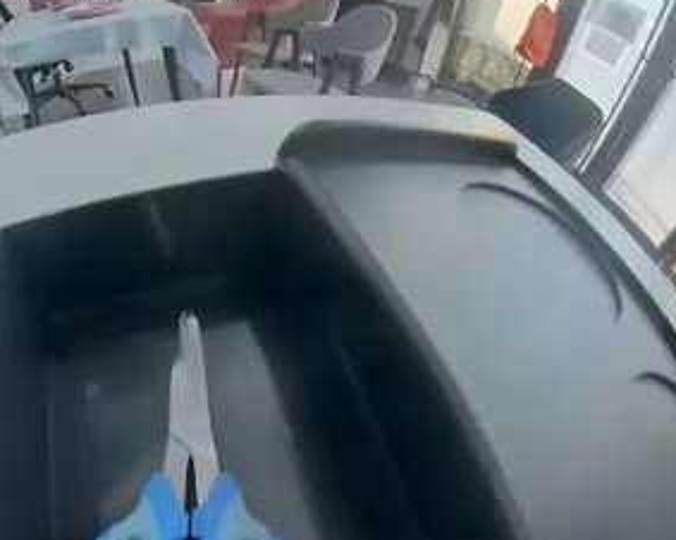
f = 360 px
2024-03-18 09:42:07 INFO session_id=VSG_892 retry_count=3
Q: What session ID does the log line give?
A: The session ID is VSG_892.
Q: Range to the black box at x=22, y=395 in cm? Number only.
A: 9.7
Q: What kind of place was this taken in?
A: An indoor room with tables and chairs
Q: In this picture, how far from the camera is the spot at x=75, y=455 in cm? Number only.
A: 10.6
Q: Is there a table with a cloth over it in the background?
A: Yes, at the top left.
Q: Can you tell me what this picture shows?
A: A gripper with blue parts at its base points into an empty-looking dark recessed compartment with a light rim, with chairs and a cloth-covered table in the room behind.
